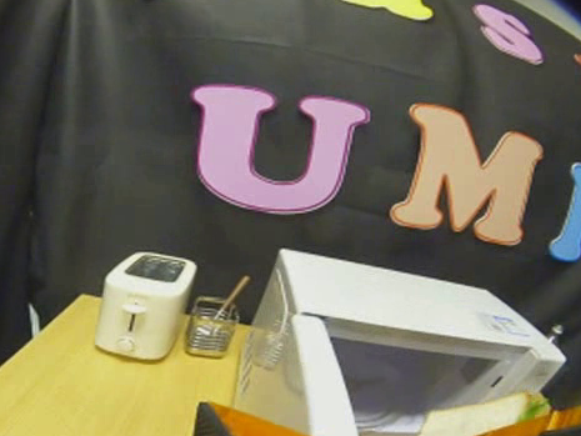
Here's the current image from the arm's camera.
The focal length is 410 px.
distance from camera to the worktop near 95,430	40.1 cm.
the spot at pixel 61,69 camera range	68.7 cm.
the spot at pixel 65,15 depth	67.4 cm.
distance the worktop near 95,430 to the spot at pixel 61,69	77.4 cm.
the spot at pixel 65,407 depth (from camera)	42.0 cm.
distance camera to the spot at pixel 60,150	70.8 cm.
the spot at pixel 304,271 camera depth	56.9 cm.
